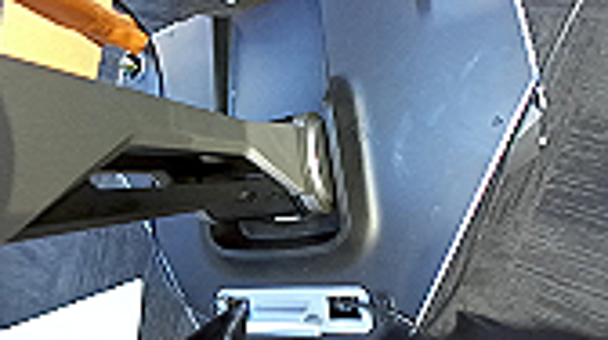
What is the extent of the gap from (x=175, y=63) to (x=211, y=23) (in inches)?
3.73

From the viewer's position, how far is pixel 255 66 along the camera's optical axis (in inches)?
20.67

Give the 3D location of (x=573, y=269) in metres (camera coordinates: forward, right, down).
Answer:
(0.557, 0.495, 0.172)

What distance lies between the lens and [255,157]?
286 mm

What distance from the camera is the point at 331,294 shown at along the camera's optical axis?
1.322 ft

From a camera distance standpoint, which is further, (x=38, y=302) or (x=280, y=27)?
(x=38, y=302)

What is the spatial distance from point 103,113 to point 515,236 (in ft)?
2.257

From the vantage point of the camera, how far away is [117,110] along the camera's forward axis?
16.6cm

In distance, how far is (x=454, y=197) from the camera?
0.360 meters

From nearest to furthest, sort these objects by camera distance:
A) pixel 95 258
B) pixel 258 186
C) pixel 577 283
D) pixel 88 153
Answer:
pixel 88 153 < pixel 258 186 < pixel 577 283 < pixel 95 258

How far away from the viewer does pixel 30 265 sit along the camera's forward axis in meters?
1.218

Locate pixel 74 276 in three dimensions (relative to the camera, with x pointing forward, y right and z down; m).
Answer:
(1.115, -0.785, 0.369)

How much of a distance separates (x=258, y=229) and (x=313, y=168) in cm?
18.5

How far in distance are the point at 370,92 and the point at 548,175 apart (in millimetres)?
410

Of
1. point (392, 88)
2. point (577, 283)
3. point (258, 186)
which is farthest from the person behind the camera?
point (577, 283)

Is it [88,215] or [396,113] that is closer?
[88,215]

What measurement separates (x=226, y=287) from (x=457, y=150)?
36.4 cm

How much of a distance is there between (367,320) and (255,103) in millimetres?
355

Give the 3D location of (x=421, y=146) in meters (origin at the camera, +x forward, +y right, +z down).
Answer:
(0.381, 0.152, -0.032)

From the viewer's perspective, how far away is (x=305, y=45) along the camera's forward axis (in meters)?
0.495

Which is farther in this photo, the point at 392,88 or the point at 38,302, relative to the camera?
the point at 38,302

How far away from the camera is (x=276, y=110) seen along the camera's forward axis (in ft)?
1.627

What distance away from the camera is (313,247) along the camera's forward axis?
1.298 feet
